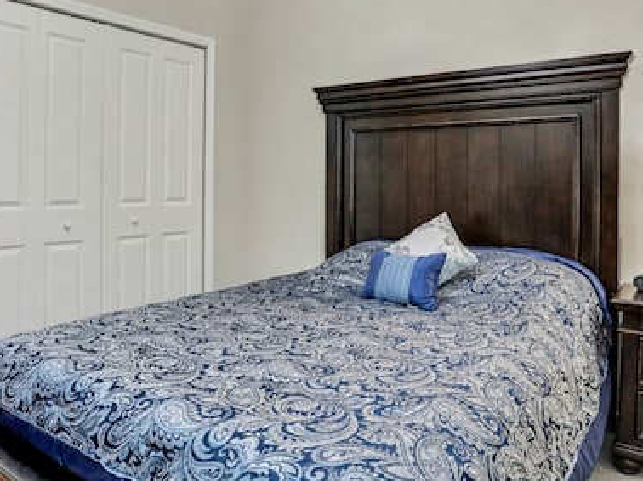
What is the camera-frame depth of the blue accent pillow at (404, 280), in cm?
232.6
